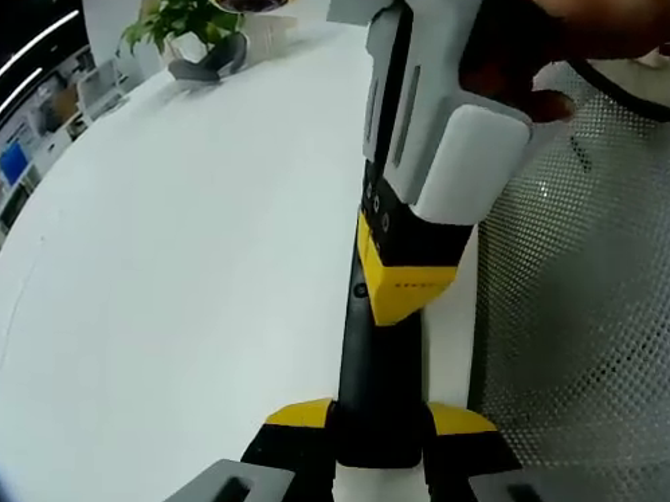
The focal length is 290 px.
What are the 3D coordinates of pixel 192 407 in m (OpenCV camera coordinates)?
(-0.086, 0.087, 0.130)

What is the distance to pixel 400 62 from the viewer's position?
75mm

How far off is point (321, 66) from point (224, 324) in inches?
17.09

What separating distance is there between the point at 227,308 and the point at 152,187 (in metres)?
0.20

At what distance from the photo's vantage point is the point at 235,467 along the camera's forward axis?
2.23 inches

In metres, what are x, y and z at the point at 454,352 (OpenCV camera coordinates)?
(0.059, 0.052, 0.128)

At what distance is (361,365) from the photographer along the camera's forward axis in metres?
0.13

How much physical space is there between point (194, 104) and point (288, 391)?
47.5 centimetres

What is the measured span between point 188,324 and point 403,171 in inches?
6.43

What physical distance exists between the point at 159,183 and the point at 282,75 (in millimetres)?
271

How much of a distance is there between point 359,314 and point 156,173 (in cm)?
29.1

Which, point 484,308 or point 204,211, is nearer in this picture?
point 484,308

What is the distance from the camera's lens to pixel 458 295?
145mm

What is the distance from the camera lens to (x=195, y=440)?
0.12m

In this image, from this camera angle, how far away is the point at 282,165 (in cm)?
24.0

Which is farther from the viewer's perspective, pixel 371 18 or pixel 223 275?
pixel 223 275

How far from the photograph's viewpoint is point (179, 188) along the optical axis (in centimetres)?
24.9

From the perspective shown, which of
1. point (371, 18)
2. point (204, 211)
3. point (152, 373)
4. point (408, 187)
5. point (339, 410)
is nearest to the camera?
point (408, 187)

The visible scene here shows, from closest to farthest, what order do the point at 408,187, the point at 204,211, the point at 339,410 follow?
the point at 408,187 → the point at 339,410 → the point at 204,211

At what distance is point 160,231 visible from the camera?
0.713ft

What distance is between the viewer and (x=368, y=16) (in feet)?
0.28

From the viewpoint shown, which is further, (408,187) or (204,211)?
(204,211)

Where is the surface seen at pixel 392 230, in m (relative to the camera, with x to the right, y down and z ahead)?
(0.015, -0.006, 0.074)
